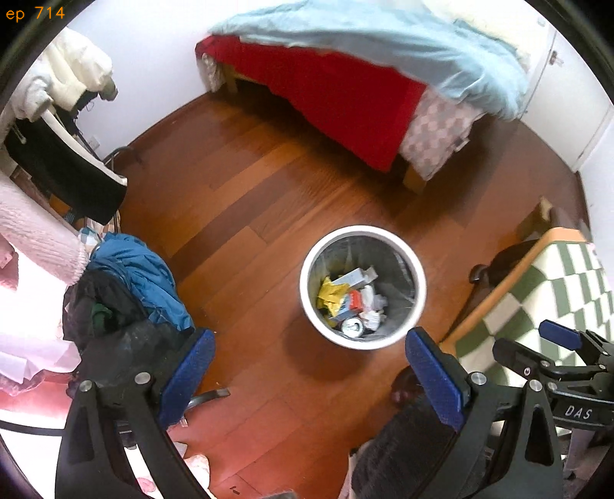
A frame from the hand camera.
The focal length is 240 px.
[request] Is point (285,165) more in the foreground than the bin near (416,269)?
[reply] No
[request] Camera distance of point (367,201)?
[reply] 824mm
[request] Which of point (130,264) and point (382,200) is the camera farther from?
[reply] Point (382,200)
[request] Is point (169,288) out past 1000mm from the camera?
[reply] No
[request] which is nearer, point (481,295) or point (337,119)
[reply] Point (481,295)
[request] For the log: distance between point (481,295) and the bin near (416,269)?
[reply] 388mm
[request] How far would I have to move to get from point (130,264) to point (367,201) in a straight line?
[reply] 806mm
